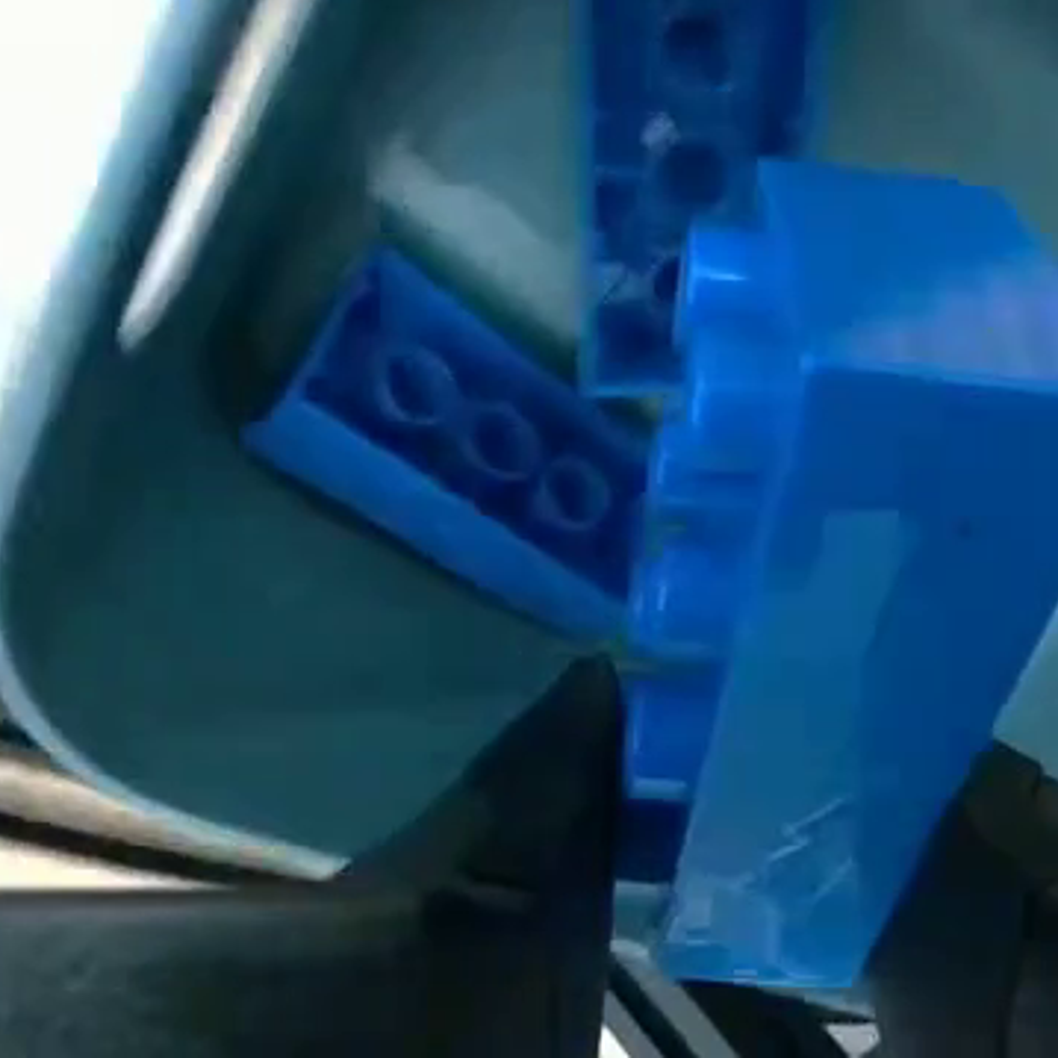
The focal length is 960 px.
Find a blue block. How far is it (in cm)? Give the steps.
Location: (422, 425)
Edges: (419, 550), (543, 375)
Size in the image = √((543 − 419)² + (550 − 375)²) = 214 px
Physical size ≈ 3.5 cm
Depth = focal length × physical size ÷ size in the image = 960 × 3.5 ÷ 214 = 15.7 cm
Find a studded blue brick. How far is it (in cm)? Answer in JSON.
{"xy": [900, 443], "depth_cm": 5.7}
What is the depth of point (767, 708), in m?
0.070
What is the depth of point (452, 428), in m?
0.146
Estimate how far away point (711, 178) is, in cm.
12.0
